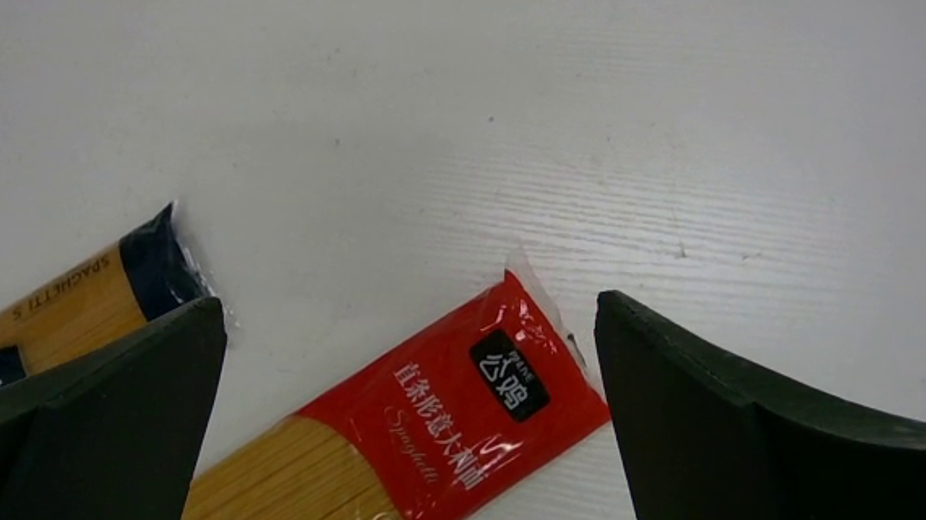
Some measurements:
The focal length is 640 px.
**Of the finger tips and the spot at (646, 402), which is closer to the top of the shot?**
the finger tips

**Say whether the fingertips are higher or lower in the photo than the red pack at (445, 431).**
higher

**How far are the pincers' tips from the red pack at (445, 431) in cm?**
approximately 15.2cm

